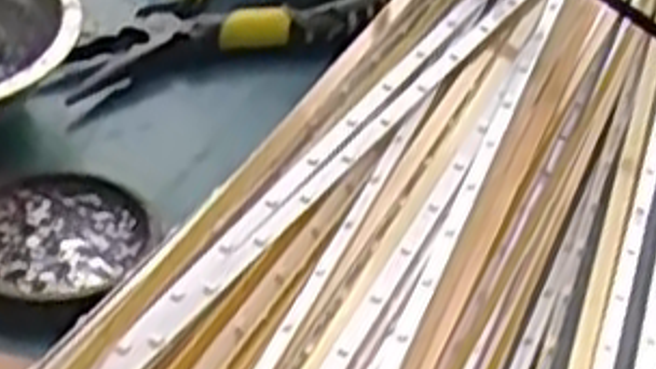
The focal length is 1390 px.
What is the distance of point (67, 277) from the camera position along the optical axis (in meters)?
0.427

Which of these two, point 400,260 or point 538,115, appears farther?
point 538,115

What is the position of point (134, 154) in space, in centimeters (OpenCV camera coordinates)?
(-6.8, -1.1, 49.2)

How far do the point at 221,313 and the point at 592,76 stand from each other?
202mm

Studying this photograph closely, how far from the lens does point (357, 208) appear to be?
438mm

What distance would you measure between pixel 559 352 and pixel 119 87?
0.200 m

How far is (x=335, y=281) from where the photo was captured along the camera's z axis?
0.410 m

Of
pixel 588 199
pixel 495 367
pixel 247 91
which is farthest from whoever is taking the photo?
pixel 247 91

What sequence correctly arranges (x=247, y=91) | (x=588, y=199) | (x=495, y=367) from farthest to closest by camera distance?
1. (x=247, y=91)
2. (x=588, y=199)
3. (x=495, y=367)

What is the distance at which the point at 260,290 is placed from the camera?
40.4 centimetres

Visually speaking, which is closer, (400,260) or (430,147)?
(400,260)

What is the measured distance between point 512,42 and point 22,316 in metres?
0.231

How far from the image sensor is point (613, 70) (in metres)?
0.525

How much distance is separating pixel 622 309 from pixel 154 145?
17.4cm

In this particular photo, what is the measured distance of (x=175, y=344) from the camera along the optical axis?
384 mm

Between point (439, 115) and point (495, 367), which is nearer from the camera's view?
point (495, 367)

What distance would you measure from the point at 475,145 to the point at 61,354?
160 mm

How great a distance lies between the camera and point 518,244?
0.455 m

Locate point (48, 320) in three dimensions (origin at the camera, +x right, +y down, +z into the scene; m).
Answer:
(-0.084, 0.041, 0.418)

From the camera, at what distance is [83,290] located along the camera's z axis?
16.71 inches

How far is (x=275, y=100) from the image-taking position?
1.731ft

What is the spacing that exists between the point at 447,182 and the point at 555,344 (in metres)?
0.066

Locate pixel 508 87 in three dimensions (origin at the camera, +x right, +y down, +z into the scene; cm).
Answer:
(6.2, -3.4, 48.5)
